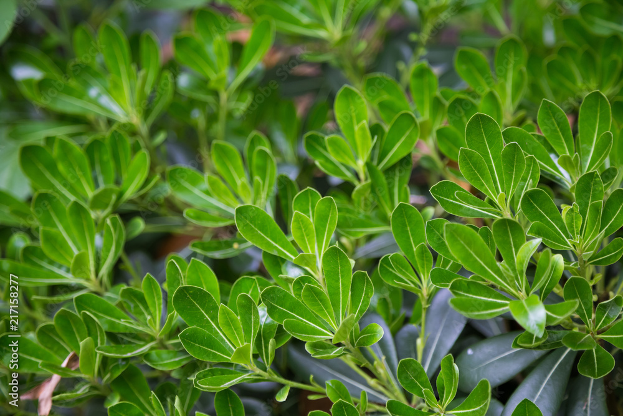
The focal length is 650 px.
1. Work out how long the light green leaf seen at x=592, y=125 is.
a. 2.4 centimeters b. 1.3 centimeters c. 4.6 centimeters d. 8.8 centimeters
c. 4.6 centimeters
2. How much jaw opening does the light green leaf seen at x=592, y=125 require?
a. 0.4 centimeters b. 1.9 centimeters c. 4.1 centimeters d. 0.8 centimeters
b. 1.9 centimeters
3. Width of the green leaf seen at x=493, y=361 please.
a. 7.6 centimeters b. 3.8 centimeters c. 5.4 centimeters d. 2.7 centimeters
d. 2.7 centimeters
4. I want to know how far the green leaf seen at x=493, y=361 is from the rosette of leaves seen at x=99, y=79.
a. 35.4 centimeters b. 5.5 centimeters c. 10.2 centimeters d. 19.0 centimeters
a. 35.4 centimeters
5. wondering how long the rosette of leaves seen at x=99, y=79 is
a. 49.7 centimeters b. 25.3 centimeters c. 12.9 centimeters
c. 12.9 centimeters
